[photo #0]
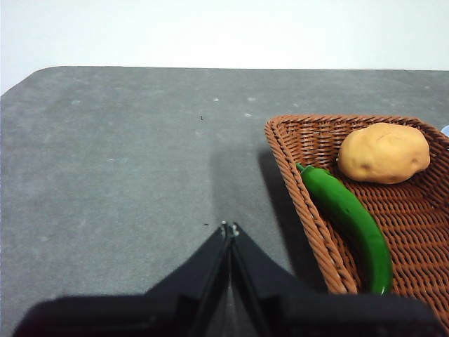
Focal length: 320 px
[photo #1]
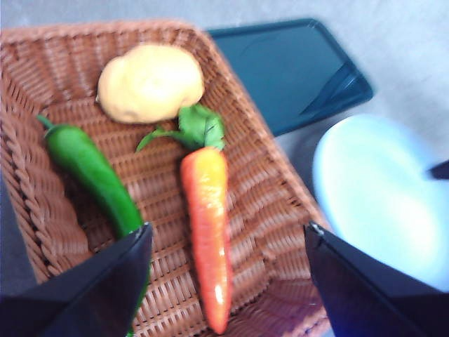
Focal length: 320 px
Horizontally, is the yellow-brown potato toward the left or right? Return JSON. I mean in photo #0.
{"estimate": "right"}
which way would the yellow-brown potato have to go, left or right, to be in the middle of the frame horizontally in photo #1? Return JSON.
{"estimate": "right"}
